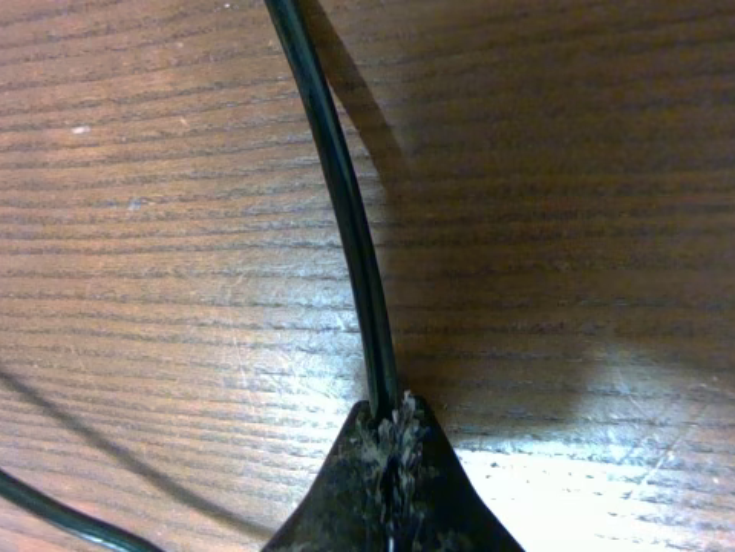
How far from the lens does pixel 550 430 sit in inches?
3.49

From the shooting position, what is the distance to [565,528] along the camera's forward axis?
9.4 cm

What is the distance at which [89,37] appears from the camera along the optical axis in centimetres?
9.3

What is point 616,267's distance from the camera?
0.253 feet

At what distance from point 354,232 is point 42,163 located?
71 mm

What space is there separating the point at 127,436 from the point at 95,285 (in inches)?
1.54

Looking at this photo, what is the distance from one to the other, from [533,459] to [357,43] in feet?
0.260

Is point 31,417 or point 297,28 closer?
point 297,28

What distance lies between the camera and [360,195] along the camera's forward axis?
85 millimetres

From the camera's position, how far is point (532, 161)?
0.250 ft

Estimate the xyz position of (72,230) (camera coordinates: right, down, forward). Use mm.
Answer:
(-64, -10, 109)

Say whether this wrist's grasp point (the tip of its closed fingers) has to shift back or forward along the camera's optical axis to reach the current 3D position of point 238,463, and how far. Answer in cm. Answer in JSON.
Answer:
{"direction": "forward", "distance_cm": 2.0}

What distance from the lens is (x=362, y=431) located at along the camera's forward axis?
0.082 m

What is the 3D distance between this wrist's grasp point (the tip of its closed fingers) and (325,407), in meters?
0.015

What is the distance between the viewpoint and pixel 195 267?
0.102m

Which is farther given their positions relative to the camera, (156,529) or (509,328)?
(156,529)

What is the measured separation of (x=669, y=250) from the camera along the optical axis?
0.242 feet

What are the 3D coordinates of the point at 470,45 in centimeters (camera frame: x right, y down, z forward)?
(1.6, -3.5, 7.4)

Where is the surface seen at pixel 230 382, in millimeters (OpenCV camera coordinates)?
(-29, 23, 108)

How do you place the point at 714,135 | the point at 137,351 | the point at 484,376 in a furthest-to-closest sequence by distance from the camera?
the point at 137,351
the point at 484,376
the point at 714,135

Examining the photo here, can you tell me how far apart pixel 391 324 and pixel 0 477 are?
132 millimetres

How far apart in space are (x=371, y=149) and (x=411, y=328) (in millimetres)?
33

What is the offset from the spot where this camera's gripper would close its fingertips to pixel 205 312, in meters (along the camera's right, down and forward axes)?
(-0.036, -0.027, 0.009)

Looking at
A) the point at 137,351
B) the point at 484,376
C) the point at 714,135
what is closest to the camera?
the point at 714,135

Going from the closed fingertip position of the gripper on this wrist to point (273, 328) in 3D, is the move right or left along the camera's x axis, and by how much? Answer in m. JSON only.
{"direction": "left", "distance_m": 0.021}

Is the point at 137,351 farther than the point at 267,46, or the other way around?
the point at 137,351

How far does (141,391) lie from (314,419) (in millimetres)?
44
